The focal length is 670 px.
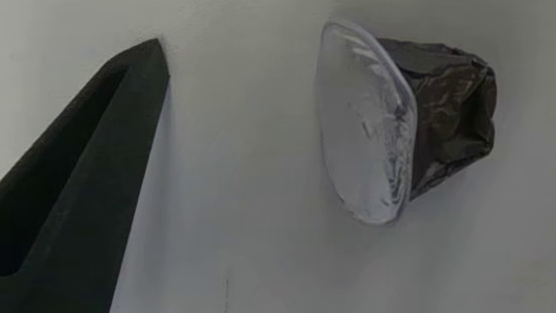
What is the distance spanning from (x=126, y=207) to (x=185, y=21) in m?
0.037

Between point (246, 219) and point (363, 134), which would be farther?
point (246, 219)

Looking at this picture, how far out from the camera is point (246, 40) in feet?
0.408

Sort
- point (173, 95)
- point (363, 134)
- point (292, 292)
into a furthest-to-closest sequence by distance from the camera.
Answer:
1. point (292, 292)
2. point (173, 95)
3. point (363, 134)

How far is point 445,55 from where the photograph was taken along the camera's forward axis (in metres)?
0.113

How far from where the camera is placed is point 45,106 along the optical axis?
136mm

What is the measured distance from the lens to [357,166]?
0.115 meters

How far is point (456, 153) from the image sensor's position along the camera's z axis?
115 millimetres

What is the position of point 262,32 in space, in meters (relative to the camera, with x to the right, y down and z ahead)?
(-0.002, -0.023, 0.123)

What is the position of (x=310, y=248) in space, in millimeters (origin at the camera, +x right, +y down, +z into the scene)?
(8, 19, 147)

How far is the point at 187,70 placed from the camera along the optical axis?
0.129 m

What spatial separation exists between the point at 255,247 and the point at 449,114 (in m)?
0.056

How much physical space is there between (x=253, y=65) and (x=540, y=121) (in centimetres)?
5.7

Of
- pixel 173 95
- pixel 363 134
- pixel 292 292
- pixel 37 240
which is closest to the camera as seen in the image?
pixel 37 240

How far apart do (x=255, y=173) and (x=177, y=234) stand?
0.075 feet

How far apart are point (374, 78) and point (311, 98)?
2.6 centimetres

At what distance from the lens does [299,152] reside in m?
0.135

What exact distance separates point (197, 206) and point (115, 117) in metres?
0.047

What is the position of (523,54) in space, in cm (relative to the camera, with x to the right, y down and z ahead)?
(4.6, -1.9, 11.9)

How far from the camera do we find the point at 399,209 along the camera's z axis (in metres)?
0.110

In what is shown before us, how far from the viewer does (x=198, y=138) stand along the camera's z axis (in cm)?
13.6

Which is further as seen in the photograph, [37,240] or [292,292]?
[292,292]

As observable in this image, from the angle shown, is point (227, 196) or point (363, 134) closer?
point (363, 134)
